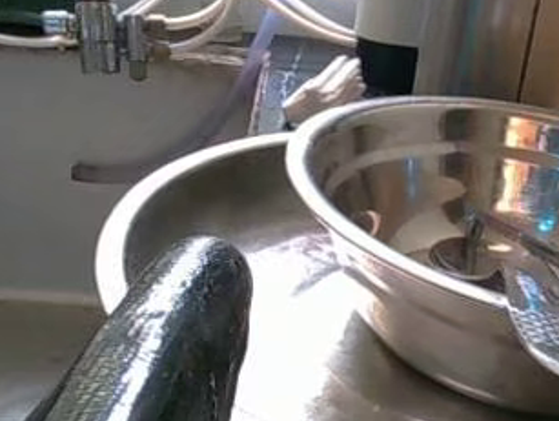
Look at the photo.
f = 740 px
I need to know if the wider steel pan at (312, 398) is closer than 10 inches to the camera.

Yes.

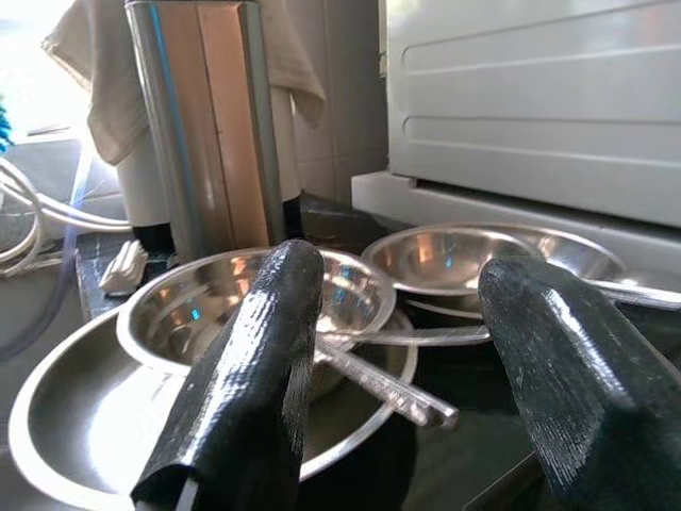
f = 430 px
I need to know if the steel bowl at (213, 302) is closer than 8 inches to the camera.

No.

